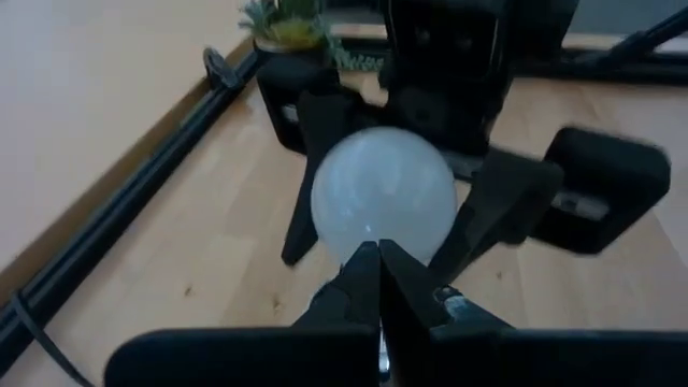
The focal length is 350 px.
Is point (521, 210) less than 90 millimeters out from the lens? no
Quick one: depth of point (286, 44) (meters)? 0.452 meters
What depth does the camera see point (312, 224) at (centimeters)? 15.2 centimeters
